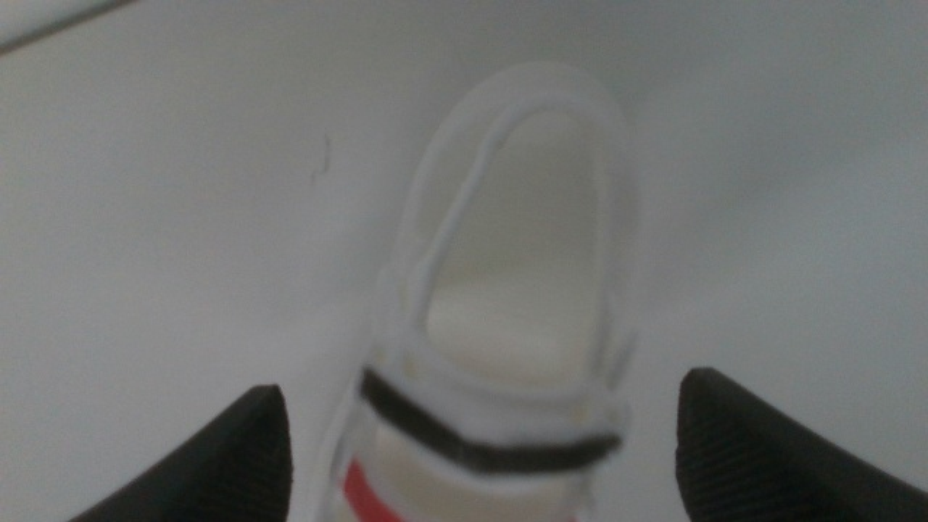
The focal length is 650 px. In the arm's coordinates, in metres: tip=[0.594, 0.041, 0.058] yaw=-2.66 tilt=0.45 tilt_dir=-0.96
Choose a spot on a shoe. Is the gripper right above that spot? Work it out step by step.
Shoe: at (506, 319)
Where the gripper would land: (491, 422)
Gap right in the image ≈ 0.003 m
Gap up in the image ≈ 0.019 m
Image right, in the arm's axes = (cos(yaw), sin(yaw)) = (cos(-2.66), sin(-2.66)) = (-0.886, -0.463)
Image up, in the arm's axes = (-sin(yaw), cos(yaw)) = (0.463, -0.886)
Move = gap right × image right + gap up × image up = 0.003 × (-0.886, -0.463) + 0.019 × (0.463, -0.886) = (0.006, -0.018) m
Goal = tip + move = (0.594, 0.041) + (0.006, -0.018) = (0.600, 0.023) m
Distance to move = √(0.006² + (-0.018)²) = 0.019 m
Lined up (within 0.02 m)? 0.019 < 0.02, so yes
